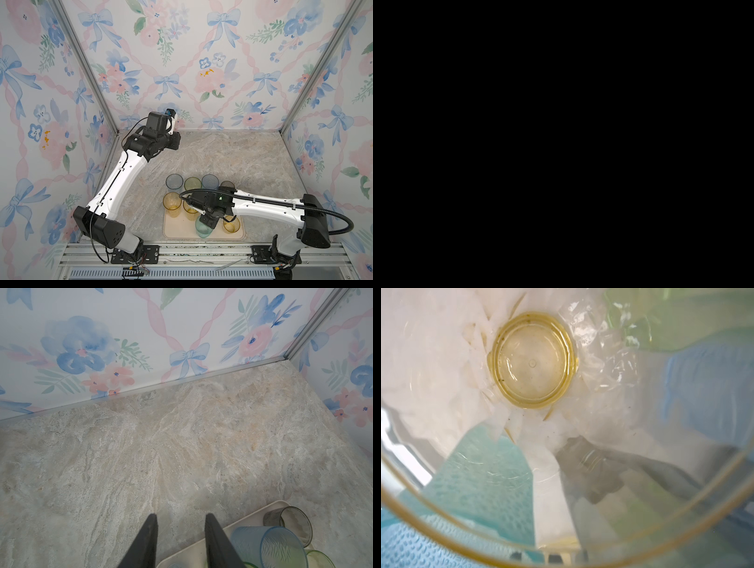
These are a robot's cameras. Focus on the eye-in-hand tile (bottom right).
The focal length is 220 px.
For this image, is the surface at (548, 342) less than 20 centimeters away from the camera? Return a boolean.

True

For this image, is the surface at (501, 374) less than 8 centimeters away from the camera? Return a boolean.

False

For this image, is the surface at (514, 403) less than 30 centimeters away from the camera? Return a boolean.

True

